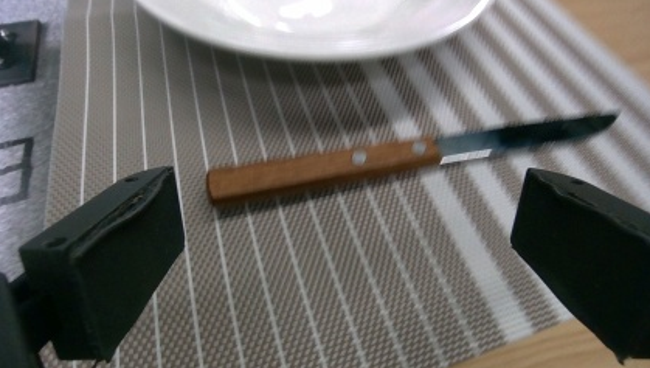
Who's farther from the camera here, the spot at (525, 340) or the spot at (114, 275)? spot at (525, 340)
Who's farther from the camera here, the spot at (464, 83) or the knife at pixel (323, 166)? spot at (464, 83)
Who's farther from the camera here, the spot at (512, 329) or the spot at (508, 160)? spot at (508, 160)
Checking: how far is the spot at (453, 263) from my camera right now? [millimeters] 131
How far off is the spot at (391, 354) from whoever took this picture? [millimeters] 114
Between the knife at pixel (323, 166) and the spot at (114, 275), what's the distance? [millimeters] 87
